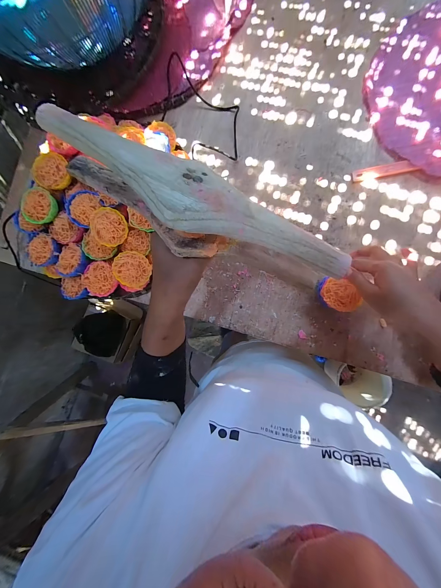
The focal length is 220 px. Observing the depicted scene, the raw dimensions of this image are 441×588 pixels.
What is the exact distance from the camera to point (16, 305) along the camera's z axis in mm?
828

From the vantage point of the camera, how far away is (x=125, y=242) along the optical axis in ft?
1.22

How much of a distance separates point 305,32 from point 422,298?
534 mm

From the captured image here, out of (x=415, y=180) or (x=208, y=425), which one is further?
(x=415, y=180)

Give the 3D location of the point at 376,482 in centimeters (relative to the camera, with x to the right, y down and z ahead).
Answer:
(13.4, 16.1, 18.6)

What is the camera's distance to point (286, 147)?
417 mm

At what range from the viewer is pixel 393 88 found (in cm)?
39.8

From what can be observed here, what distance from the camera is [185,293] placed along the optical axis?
240mm

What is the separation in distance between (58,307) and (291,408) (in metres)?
1.11

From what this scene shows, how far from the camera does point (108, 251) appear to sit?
1.251ft

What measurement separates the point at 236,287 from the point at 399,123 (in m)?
0.42

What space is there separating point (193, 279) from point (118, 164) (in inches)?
4.68

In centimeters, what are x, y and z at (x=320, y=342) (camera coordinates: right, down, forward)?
(18.7, 9.1, 40.8)

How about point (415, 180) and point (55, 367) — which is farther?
point (55, 367)

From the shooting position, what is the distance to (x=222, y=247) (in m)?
0.21

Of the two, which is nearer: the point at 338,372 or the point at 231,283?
the point at 231,283

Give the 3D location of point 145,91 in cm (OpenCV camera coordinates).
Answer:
(-14.7, -39.4, 42.6)

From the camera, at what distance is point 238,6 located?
16.50 inches

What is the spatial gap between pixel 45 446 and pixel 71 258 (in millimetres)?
1283

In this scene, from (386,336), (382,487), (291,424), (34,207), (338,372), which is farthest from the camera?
(338,372)

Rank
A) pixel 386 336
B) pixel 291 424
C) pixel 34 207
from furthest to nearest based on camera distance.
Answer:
pixel 386 336
pixel 34 207
pixel 291 424

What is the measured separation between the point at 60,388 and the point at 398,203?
4.161 ft

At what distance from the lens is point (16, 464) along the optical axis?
1.02m
